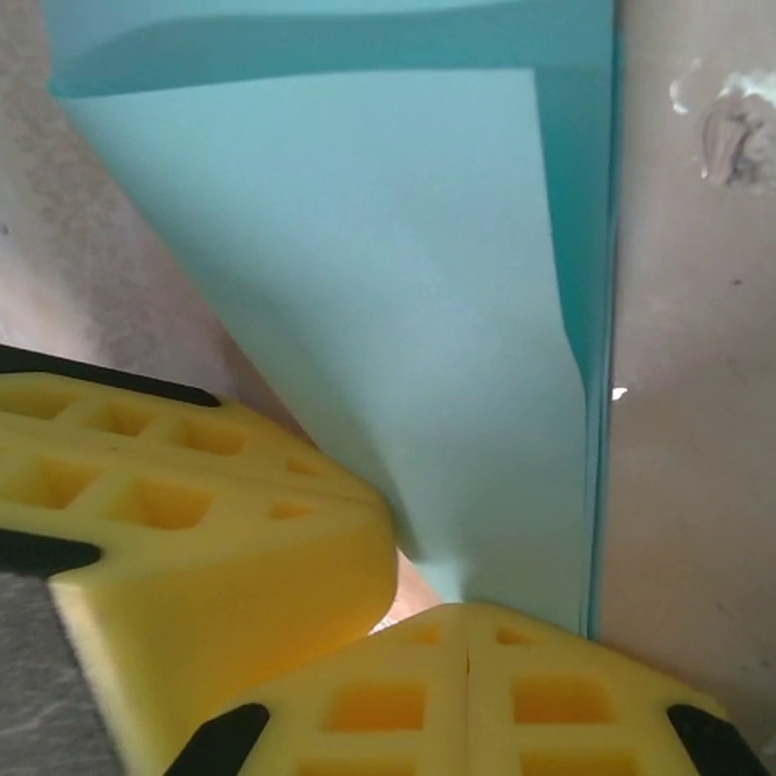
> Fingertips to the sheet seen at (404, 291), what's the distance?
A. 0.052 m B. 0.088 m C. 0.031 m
A
